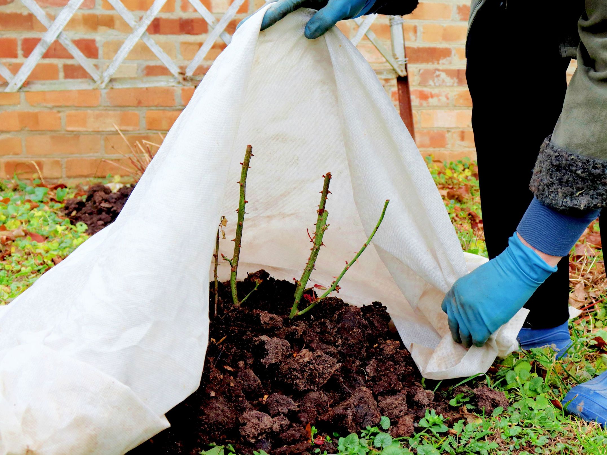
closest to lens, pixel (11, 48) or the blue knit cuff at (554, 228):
blue knit cuff at (554, 228)
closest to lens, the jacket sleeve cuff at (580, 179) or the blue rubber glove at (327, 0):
jacket sleeve cuff
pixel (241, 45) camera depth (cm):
128
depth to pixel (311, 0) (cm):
141
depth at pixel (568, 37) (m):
1.38
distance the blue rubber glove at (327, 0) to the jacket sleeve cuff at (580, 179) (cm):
54
